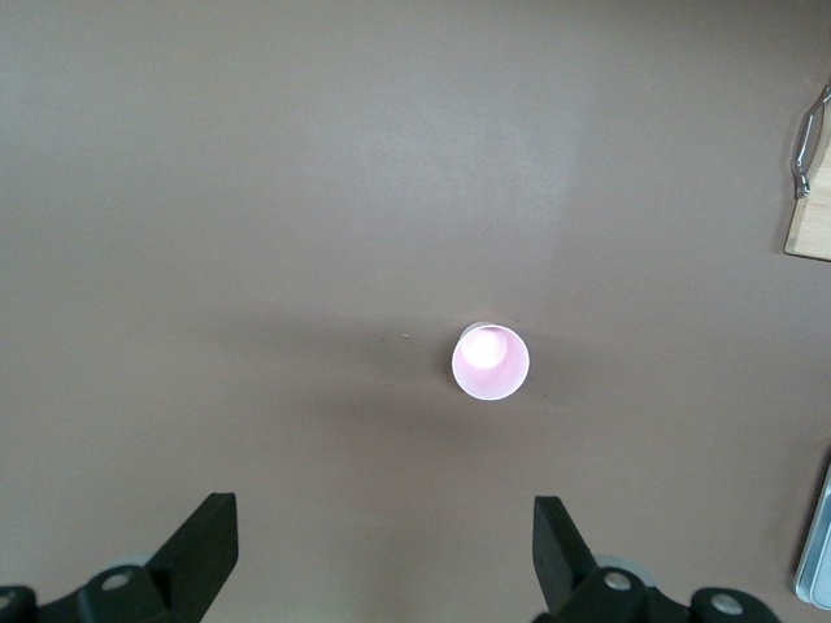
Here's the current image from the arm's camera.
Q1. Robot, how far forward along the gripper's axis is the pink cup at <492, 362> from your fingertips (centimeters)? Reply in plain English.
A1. The fingertips would come level with the pink cup at <492, 362> after a forward move of 41.9 cm.

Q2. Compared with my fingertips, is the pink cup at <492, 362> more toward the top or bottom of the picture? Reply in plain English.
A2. The pink cup at <492, 362> is closer to the top edge than the fingertips.

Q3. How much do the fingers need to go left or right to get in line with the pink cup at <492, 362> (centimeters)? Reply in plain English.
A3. The side-to-side move that centers the gripper on the pink cup at <492, 362> is 9.4 cm right.

